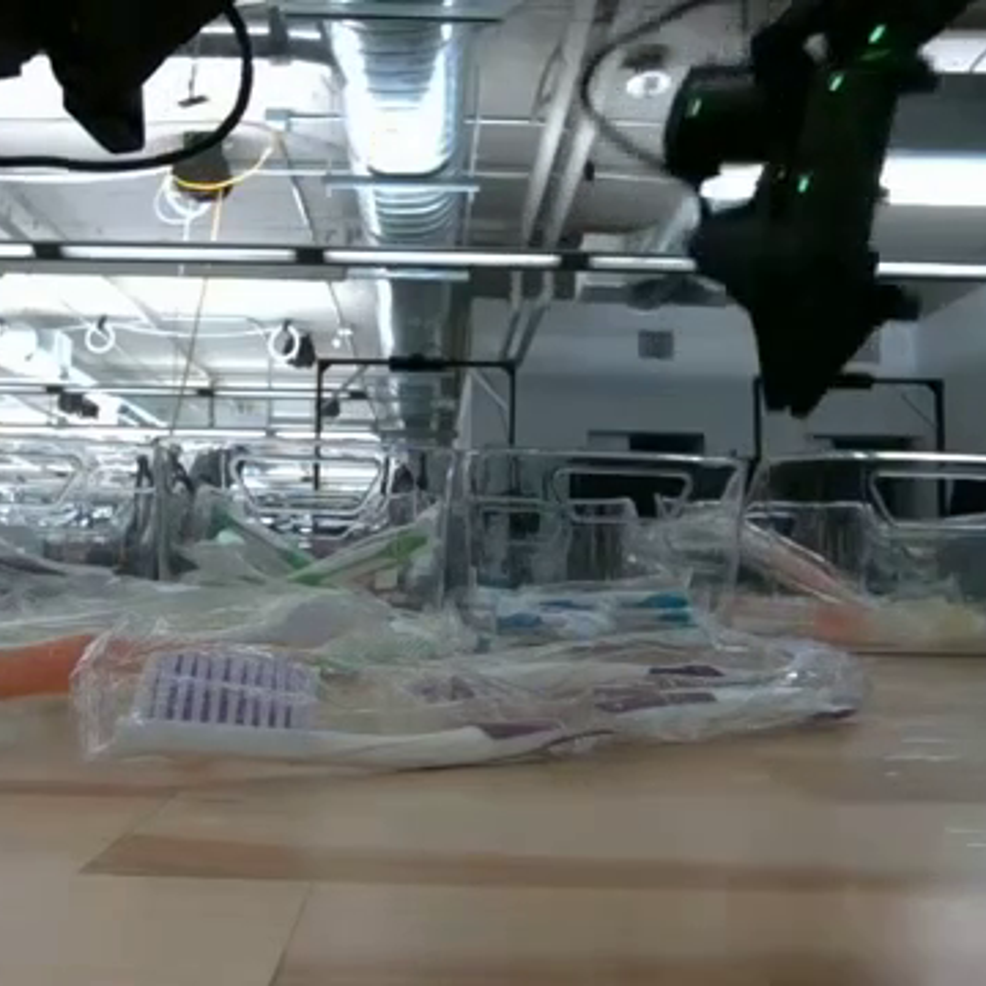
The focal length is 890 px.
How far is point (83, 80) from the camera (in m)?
0.353
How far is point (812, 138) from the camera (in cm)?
53.0
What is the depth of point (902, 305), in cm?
56.4
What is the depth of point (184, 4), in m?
0.325
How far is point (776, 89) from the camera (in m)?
0.555
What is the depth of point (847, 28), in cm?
52.2
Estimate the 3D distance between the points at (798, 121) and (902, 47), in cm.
6.5
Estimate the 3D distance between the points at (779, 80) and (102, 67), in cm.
41.8
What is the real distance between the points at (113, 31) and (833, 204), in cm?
40.4
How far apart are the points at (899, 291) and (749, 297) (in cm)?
11.0
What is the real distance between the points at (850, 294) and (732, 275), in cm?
7.4
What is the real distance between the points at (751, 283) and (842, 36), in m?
0.156
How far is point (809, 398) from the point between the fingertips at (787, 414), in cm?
1.8
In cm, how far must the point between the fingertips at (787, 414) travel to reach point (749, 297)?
8.0
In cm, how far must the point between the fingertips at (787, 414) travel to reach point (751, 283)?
8.7
